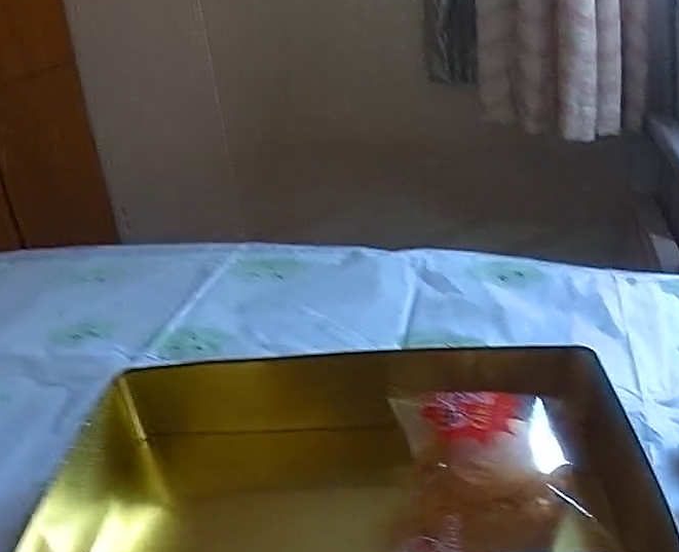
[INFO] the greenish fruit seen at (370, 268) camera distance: Not in view
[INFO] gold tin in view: Y
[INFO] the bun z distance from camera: 25.3 cm
